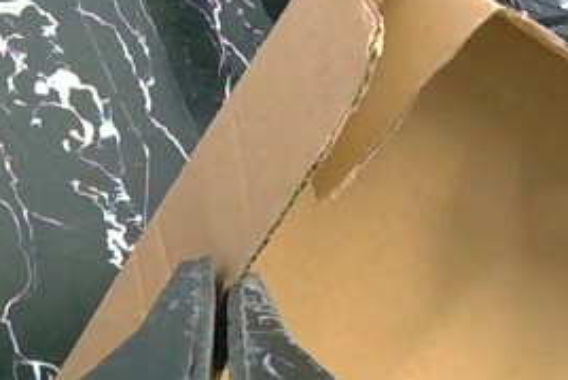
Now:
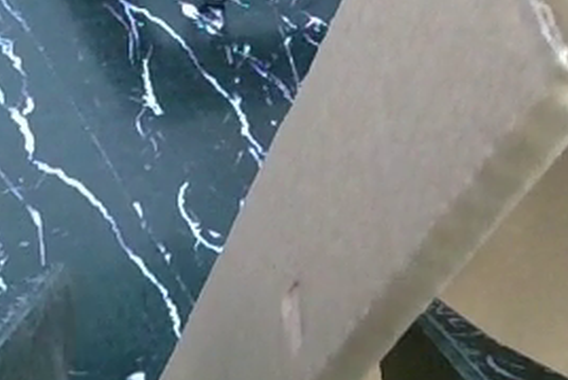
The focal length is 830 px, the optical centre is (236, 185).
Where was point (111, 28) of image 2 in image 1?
[209, 49]
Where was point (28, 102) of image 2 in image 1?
[151, 79]
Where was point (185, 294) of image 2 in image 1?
hidden
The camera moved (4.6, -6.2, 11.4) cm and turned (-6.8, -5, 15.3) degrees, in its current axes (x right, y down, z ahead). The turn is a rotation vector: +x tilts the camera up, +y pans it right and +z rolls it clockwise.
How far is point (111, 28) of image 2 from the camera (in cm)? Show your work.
Same point in image 1: (209, 49)
Lens distortion: small
With the camera's turn undone = (209, 49) rotated by (6.8, 5, -15.3) degrees = (232, -51)
Parallax in x = 232 - 111 = 121 px
Pixels from centre = 232 - 236 = -4 px
Depth = (focal length * move right - pixels from centre * move ahead) / parallax = (830 * 4.6 - (-4) * 11.4) / 121 = (3818 - (-45.6)) / 121 = 3863.6 / 121 = 31.9 cm
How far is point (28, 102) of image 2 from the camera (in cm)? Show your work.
Same point in image 1: (151, 79)
Lens distortion: small
With the camera's turn undone = (151, 79) rotated by (6.8, 5, -15.3) degrees = (183, -4)
Parallax in x = 183 - 28 = 155 px
Pixels from centre = 183 - 236 = -53 px
Depth = (focal length * move right - pixels from centre * move ahead) / parallax = (830 * 4.6 - (-53) * 11.4) / 155 = (3818 - (-604.2)) / 155 = 4422.2 / 155 = 28.5 cm
